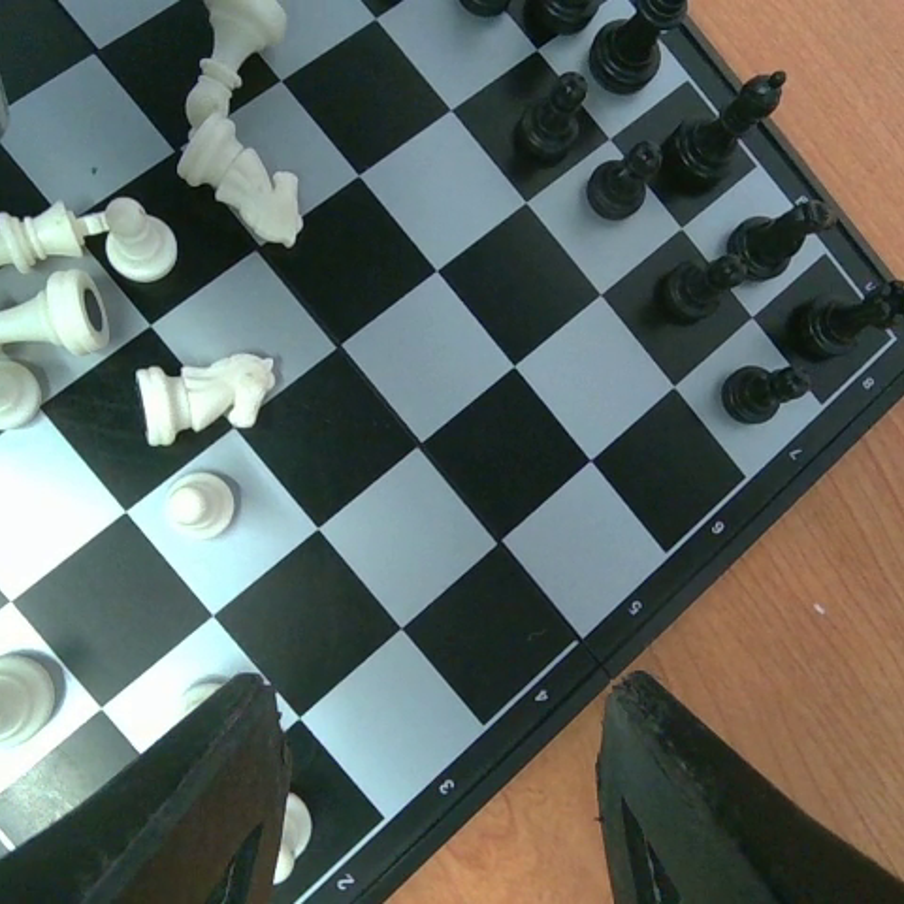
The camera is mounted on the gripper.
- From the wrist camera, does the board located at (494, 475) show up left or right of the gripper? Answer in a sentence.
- Relative to the gripper, the board is on the right.
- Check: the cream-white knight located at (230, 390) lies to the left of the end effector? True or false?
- True
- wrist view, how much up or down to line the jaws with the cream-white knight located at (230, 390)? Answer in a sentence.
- Seen from the wrist camera, the cream-white knight located at (230, 390) sits off the gripper axis vertically, at 1.1cm up.
